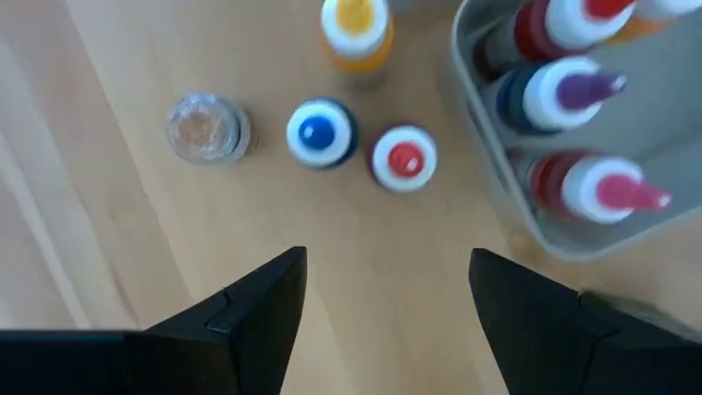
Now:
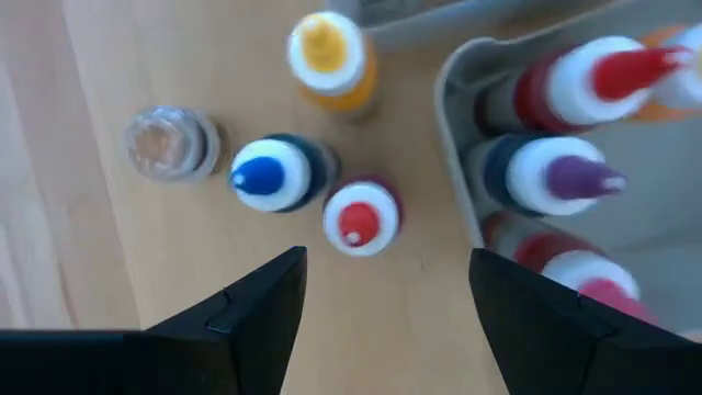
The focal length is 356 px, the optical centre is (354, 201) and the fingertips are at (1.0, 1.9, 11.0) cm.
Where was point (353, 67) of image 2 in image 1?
[382, 25]
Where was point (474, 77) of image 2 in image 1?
[469, 29]
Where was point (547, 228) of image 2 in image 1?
[560, 148]
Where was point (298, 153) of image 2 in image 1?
[341, 112]
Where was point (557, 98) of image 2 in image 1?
[555, 25]
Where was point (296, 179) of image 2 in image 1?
[343, 134]
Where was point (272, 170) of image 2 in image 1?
[326, 126]
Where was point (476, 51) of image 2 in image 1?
out of view
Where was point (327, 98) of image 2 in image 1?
[356, 61]
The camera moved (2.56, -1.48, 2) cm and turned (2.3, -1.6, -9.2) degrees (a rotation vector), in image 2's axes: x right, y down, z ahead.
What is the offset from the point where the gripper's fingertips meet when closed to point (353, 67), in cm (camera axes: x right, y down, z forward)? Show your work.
Match in image 1: (382, 25)
Lens distortion: small
With the camera's turn undone = (382, 25) rotated by (-2.3, 1.6, 9.2) degrees = (418, 49)
Parallax in x = 418 - 353 = 65 px
Pixels from centre = 418 - 354 = 64 px
Depth = (focal length × move right - pixels from centre × move ahead) / parallax = (356 × 2.56 - 64 × 2) / 65 = (911.36 - 128) / 65 = 783.36 / 65 = 12.1 cm
Right of the camera = (x - centre x) × depth / focal length = (353 - 354) × 12.1 / 356 = 0.0 cm
Down from the camera = (y - centre y) × depth / focal length = (67 - 201) × 12.1 / 356 = -4.6 cm
Offset = (right, down, depth) - fingertips = (0.0, -4.6, 12.1) - (1.0, 1.9, 11.0) = (-1.0, -6.5, 1.1) cm
Between the fingers? no
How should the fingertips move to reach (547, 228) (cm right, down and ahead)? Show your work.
Match in image 1: (560, 148)
Lens distortion: small
With the camera's turn undone = (560, 148) rotated by (-2.3, 1.6, 9.2) degrees = (578, 196)
Parallax in y = 196 - 228 = -32 px
Pixels from centre = 196 - 201 = -5 px
Depth = (focal length × move down - pixels from centre × move ahead) / parallax = (356 × (-1.48) - (-5) × 2) / (-32) = (-526.88 - (-10)) / (-32) = -516.88 / (-32) = 16.2 cm
Right of the camera = (x - centre x) × depth / focal length = (547 - 354) × 16.2 / 356 = 8.8 cm
Down from the camera = (y - centre y) × depth / focal length = (228 - 201) × 16.2 / 356 = 1.2 cm
Offset = (right, down, depth) - fingertips = (8.8, 1.2, 16.2) - (1.0, 1.9, 11.0) = (7.8, -0.7, 5.2) cm
Between the fingers? no
